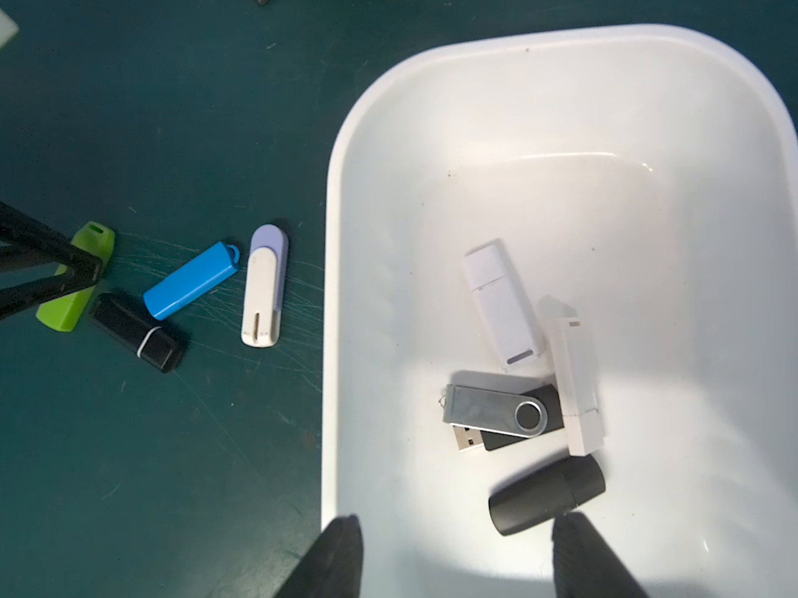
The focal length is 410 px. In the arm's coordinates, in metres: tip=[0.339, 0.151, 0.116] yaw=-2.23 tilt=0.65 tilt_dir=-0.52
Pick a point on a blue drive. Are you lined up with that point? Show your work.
Blue drive: pixel (203, 273)
Where the gripper would land if lowered vertically: (470, 472)
Offset right in the picture ≈ -0.145 m
Offset up in the picture ≈ 0.095 m
Picture right, in the arm's axes = (cos(yaw), sin(yaw)) = (cos(-2.23), sin(-2.23)) = (-0.612, -0.790)
Picture up, in the arm's axes = (-sin(yaw), cos(yaw)) = (0.790, -0.612)
Move = offset right * picture right + offset up * picture up = -0.145 * (-0.612, -0.790) + 0.095 * (0.790, -0.612) = (0.164, 0.056) m
New position = tip + move = (0.339, 0.151) + (0.164, 0.056) = (0.503, 0.207) m
Distance to move = sqrt(0.164^2 + 0.056^2) = 0.173 m
Lined up (within 0.02 m)? 0.173 >= 0.02, so no
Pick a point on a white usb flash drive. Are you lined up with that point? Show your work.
White usb flash drive: pixel (507, 318)
Where the gripper would land if lowered vertically: (470, 472)
Offset right in the picture ≈ 0.019 m
Offset up in the picture ≈ 0.070 m
Picture right, in the arm's axes = (cos(yaw), sin(yaw)) = (cos(-2.23), sin(-2.23)) = (-0.612, -0.790)
Picture up, in the arm's axes = (-sin(yaw), cos(yaw)) = (0.790, -0.612)
Move = offset right * picture right + offset up * picture up = 0.019 * (-0.612, -0.790) + 0.070 * (0.790, -0.612) = (0.044, -0.058) m
New position = tip + move = (0.339, 0.151) + (0.044, -0.058) = (0.383, 0.093) m
Distance to move = sqrt(0.044^2 + (-0.058)^2) = 0.073 m
Lined up (within 0.02 m)? 0.073 >= 0.02, so no
